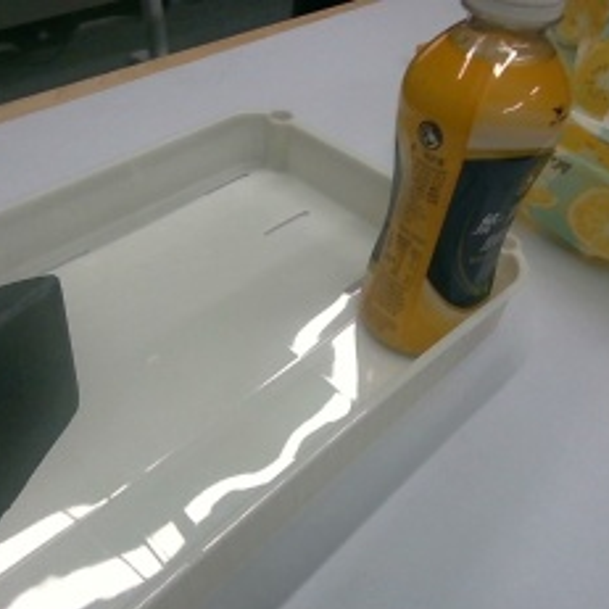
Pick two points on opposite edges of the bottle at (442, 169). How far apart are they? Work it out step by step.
Actual span ≈ 5.0 cm
Opposite edges: (395, 160), (527, 185)
Span in the image = √((527 - 395)² + (185 - 160)²) = 134 px
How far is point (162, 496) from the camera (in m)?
0.22
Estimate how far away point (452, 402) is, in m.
0.26
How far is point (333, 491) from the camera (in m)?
0.23
